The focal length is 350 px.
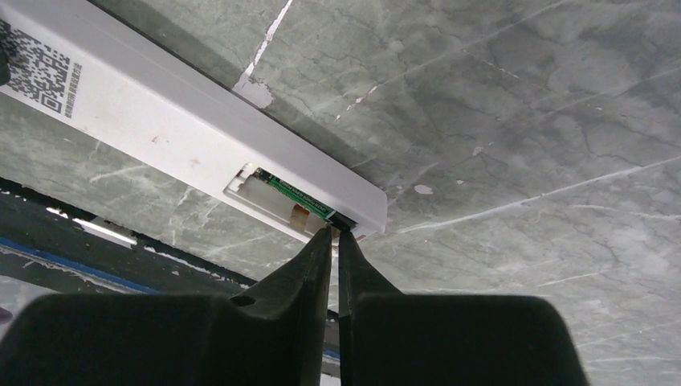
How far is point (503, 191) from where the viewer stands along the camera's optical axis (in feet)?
0.483

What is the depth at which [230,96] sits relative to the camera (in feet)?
0.394

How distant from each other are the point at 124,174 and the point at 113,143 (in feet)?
0.174

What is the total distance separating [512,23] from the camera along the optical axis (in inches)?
3.86

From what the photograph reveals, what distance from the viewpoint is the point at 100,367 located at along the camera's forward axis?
0.096 ft

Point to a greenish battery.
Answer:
[302,197]

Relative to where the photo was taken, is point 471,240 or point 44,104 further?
point 471,240

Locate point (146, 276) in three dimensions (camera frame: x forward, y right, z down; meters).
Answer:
(0.242, -0.140, 0.059)

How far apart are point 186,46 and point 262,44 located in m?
0.026

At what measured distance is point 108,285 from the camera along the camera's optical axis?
0.247 m

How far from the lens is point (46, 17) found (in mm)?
92

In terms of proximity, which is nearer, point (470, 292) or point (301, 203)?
point (301, 203)

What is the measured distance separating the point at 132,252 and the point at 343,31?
19.5cm

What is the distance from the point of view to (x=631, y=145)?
124 mm

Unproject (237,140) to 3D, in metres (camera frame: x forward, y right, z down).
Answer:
(0.113, -0.036, -0.017)

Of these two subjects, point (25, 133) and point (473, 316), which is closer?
point (473, 316)

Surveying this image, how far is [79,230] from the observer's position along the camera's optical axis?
20.5 centimetres

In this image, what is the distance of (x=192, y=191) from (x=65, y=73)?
0.253 feet
